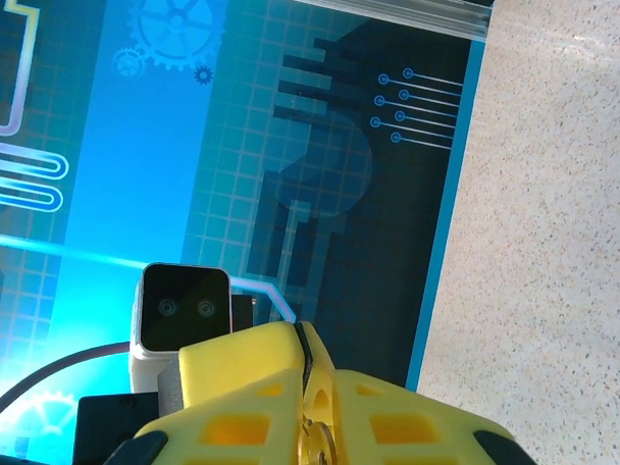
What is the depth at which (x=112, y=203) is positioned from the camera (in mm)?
656

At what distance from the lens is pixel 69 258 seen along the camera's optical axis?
2.142ft

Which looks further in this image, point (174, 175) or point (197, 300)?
point (174, 175)

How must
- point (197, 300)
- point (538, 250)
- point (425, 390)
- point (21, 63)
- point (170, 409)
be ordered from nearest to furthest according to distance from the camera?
point (170, 409) → point (197, 300) → point (538, 250) → point (425, 390) → point (21, 63)

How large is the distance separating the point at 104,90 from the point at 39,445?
1.959ft

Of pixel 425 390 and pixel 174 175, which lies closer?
pixel 425 390

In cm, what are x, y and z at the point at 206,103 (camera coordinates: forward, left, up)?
(66.3, 17.1, 21.3)

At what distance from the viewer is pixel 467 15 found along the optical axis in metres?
0.65

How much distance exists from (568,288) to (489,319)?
12.2 cm

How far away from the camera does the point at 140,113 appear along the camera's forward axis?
0.66 meters

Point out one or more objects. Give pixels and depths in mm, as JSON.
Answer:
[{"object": "key", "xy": [316, 443], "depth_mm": 106}]

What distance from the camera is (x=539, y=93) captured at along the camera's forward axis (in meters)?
0.43

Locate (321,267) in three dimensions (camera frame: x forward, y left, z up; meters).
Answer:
(0.673, -0.020, -0.059)

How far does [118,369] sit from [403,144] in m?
0.61

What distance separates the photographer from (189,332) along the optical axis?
18.0 centimetres

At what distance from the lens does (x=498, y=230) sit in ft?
1.50

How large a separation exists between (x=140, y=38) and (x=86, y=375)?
1.851 feet

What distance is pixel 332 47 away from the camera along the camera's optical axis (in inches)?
26.37
